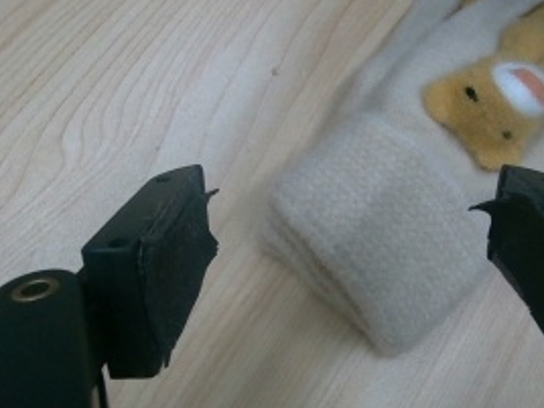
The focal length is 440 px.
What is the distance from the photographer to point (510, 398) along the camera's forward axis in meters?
0.16

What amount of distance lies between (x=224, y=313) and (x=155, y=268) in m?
0.10

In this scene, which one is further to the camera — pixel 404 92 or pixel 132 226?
pixel 404 92

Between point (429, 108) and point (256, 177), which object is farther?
point (256, 177)

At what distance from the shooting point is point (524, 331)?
17.0 centimetres

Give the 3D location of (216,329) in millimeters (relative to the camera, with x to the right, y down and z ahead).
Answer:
(-20, 47, 167)

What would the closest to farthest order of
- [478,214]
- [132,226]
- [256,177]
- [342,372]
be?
1. [132,226]
2. [478,214]
3. [342,372]
4. [256,177]

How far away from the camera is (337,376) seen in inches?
6.43

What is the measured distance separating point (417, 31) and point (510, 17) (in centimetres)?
4.1

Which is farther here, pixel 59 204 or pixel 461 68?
pixel 59 204

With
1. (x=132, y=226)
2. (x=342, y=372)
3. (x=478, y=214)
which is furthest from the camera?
(x=342, y=372)

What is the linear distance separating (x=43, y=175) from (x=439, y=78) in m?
0.16

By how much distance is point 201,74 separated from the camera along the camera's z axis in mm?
199

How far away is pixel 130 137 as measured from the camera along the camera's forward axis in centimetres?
18.9

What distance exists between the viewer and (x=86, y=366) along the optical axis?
0.189 feet

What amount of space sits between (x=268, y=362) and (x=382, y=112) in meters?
0.10

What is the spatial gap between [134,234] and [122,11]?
0.546 feet

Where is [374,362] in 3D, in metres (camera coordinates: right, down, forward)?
(0.039, 0.061, 0.165)

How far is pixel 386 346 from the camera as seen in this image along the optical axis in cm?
15.5

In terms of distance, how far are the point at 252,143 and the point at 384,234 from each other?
76mm

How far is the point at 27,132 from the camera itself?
0.19 m

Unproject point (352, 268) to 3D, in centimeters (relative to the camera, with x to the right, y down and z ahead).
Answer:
(2.6, 2.1, 13.9)

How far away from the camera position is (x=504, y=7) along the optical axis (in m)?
0.18
